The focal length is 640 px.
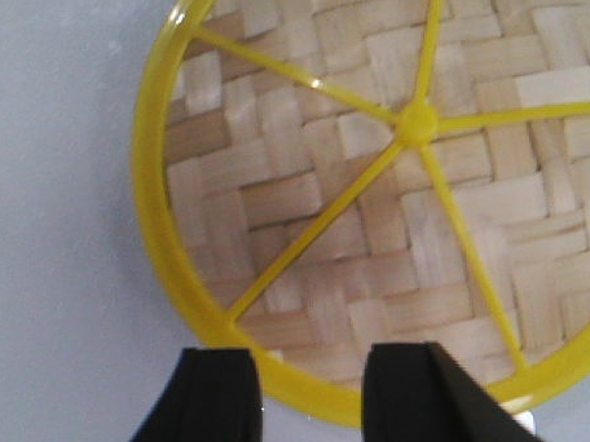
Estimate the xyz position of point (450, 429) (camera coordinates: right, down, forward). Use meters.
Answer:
(0.022, 0.030, 0.091)

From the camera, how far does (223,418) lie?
0.092 m

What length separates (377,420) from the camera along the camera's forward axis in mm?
97

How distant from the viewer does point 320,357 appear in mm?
243

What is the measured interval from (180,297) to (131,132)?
7.8 cm

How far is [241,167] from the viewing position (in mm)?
244

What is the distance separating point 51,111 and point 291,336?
0.144m

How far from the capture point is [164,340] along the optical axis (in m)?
0.268

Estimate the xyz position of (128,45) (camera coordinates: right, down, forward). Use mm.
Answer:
(-73, -77, 281)

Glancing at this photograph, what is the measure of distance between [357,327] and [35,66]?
18.0 centimetres

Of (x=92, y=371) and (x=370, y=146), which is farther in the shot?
(x=92, y=371)

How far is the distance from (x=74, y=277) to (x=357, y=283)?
12.3 centimetres

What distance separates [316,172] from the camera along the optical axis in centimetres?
23.6

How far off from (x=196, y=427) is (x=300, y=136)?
16.1 cm

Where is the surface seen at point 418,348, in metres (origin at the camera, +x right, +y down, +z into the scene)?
(0.022, 0.023, 0.114)

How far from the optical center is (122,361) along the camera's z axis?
269mm

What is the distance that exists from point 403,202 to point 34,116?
16.5cm

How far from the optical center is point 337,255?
236 millimetres

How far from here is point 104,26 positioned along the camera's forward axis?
0.926ft

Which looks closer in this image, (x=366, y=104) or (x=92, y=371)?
(x=366, y=104)

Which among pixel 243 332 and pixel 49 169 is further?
pixel 49 169
